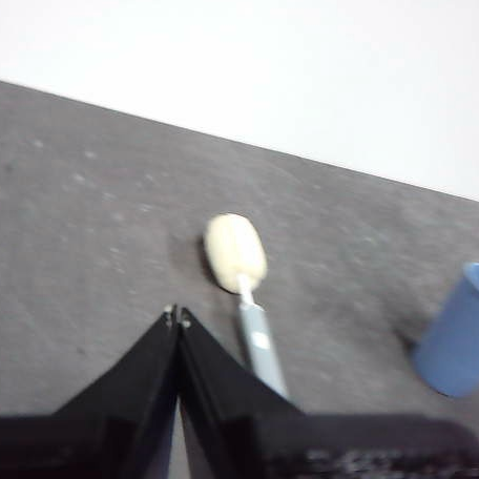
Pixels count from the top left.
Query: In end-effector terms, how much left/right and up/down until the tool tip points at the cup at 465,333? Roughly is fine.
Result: right 10in and down 6in
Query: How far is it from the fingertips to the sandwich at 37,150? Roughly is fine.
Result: sandwich not found
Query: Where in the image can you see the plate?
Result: not visible
